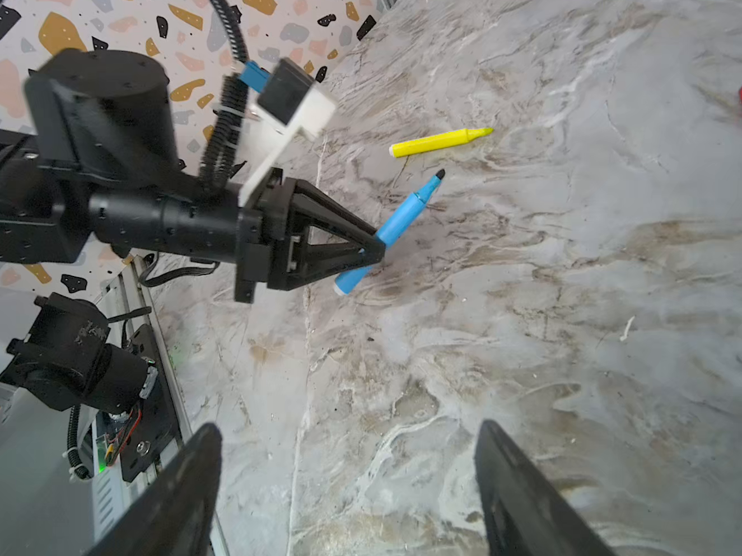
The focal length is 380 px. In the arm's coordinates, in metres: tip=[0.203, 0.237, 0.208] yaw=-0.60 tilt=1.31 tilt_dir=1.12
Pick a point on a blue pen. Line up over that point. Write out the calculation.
Blue pen: pixel (405, 211)
Where the gripper would land: (516, 551)
Offset right in the picture ≈ -0.003 m
Offset up in the picture ≈ 0.177 m
Picture right, in the arm's axes = (cos(yaw), sin(yaw)) = (cos(-0.60), sin(-0.60)) = (0.825, -0.565)
Picture up, in the arm's axes = (-sin(yaw), cos(yaw)) = (0.565, 0.825)
Move = offset right · picture right + offset up · picture up = -0.003 · (0.825, -0.565) + 0.177 · (0.565, 0.825) = (0.098, 0.148) m
Goal = tip + move = (0.203, 0.237) + (0.098, 0.148) = (0.301, 0.385) m
Length of the move = √(0.098² + 0.148²) = 0.178 m
Lined up to begin with (within 0.02 m)? 0.178 ≥ 0.02, so no
